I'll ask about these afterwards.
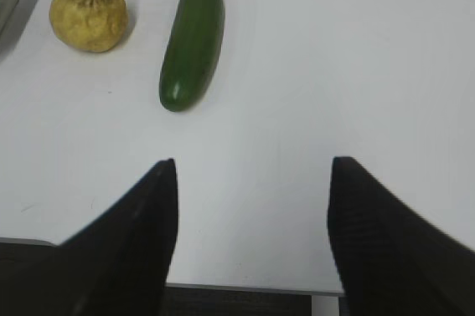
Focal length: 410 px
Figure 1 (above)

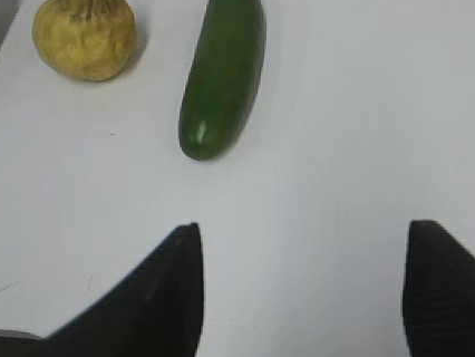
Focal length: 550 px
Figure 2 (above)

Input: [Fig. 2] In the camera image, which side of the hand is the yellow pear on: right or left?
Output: left
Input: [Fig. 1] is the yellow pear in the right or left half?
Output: left
